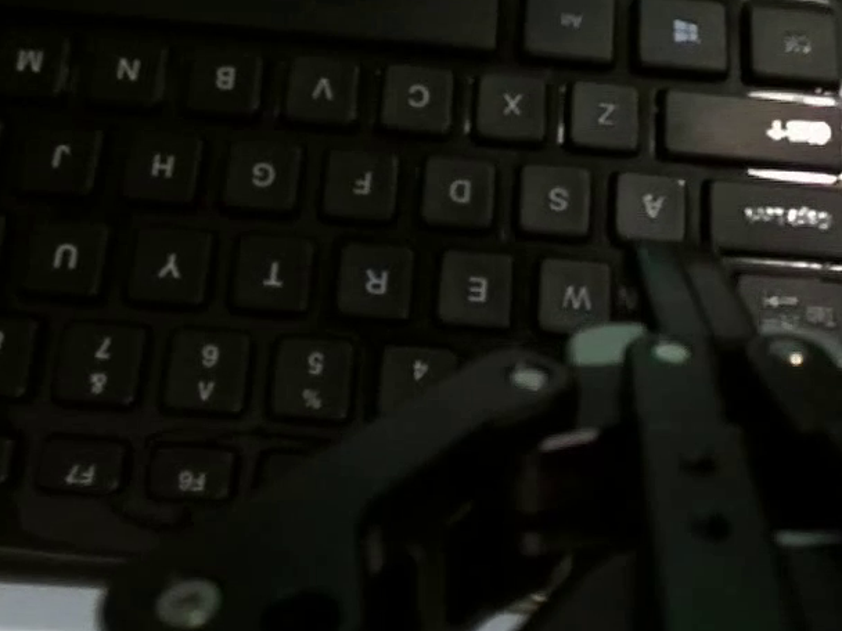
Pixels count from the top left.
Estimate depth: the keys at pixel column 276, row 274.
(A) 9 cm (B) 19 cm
B
